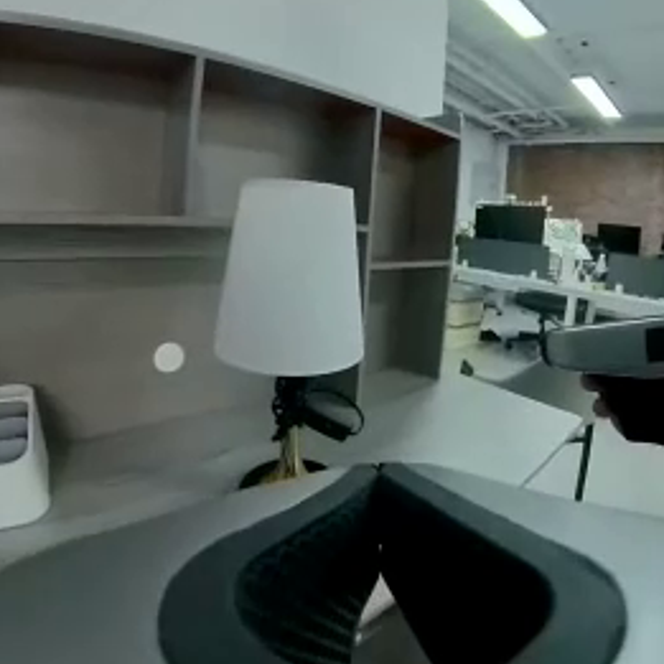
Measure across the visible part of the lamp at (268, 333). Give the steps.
True size ~ 14.2 cm
Endpoints: (217, 333), (362, 333)
Size in the image = 362 - 217 = 145 px
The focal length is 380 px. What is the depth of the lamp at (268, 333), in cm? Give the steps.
Depth = focal length * true size / size in the image = 380 * 14.2 / 145 = 37.2 cm
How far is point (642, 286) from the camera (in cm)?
224.1
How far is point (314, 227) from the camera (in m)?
0.35
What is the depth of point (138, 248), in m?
0.53
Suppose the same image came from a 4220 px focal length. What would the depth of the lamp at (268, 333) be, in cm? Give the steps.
Depth = focal length * true size / size in the image = 4220 * 14.2 / 145 = 413.3 cm
